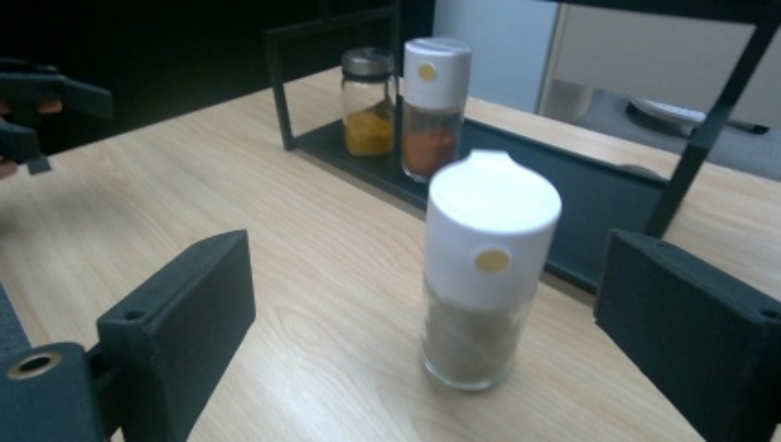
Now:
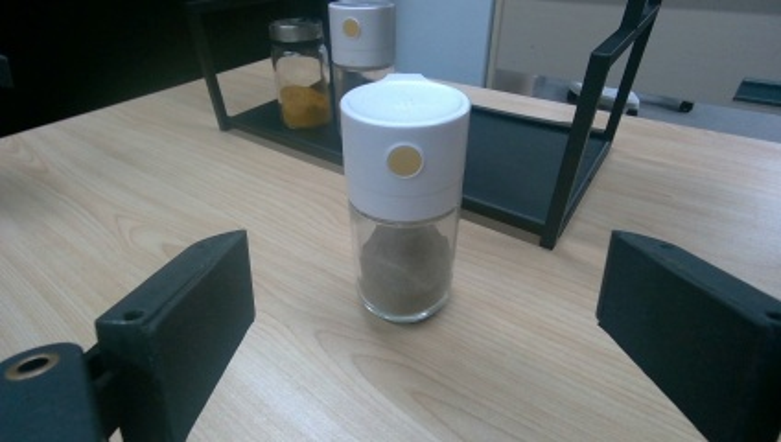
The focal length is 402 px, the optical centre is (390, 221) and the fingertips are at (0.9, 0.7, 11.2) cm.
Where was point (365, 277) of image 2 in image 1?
[431, 342]
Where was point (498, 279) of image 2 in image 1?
[560, 348]
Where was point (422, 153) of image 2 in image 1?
[510, 256]
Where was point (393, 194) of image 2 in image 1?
[474, 285]
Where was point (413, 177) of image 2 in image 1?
[496, 274]
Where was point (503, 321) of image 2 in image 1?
[564, 397]
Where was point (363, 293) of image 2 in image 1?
[426, 354]
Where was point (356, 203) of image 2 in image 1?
[435, 287]
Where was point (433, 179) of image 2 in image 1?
[515, 277]
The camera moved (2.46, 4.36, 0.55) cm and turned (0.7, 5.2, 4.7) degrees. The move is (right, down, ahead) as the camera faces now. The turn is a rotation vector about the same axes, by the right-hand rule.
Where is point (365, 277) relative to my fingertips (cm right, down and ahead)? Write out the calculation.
Same point in image 1: (431, 342)
Lens distortion: small
Without the rotation = (431, 342) rotated by (-0.7, -5.2, -4.7) degrees = (404, 344)
Disparity in y = 344 − 277 = 67 px
Pixels from centre = 344 − 221 = 123 px
Depth = (focal length × move down − pixels from centre × move ahead) / disparity = (402 × 4.36 − 123 × 0.55) / 67 = (1752.72 − 67.65) / 67 = 1685.07 / 67 = 25.2 cm
Right of the camera = (x − centre x) × depth / focal length = (365 − 390) × 25.2 / 402 = -1.6 cm
Down from the camera = (y − centre y) × depth / focal length = (277 − 221) × 25.2 / 402 = 3.5 cm
Offset = (right, down, depth) − fingertips = (-1.6, 3.5, 25.2) − (0.9, 0.7, 11.2) = (-2.5, 2.8, 14.0) cm
Would the fingertips close on that exact spot? no
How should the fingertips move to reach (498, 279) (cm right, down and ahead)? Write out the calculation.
Same point in image 1: (560, 348)
Lens distortion: small
Without the rotation = (560, 348) rotated by (-0.7, -5.2, -4.7) degrees = (529, 336)
Disparity in y = 336 − 279 = 57 px
Pixels from centre = 336 − 221 = 115 px
Depth = (focal length × move down − pixels from centre × move ahead) / disparity = (402 × 4.36 − 115 × 0.55) / 57 = (1752.72 − 63.25) / 57 = 1689.47 / 57 = 29.6 cm
Right of the camera = (x − centre x) × depth / focal length = (498 − 390) × 29.6 / 402 = 8.0 cm
Down from the camera = (y − centre y) × depth / focal length = (279 − 221) × 29.6 / 402 = 4.3 cm
Offset = (right, down, depth) − fingertips = (8.0, 4.3, 29.6) − (0.9, 0.7, 11.2) = (7.1, 3.6, 18.4) cm
Would the fingertips close on that exact spot? no
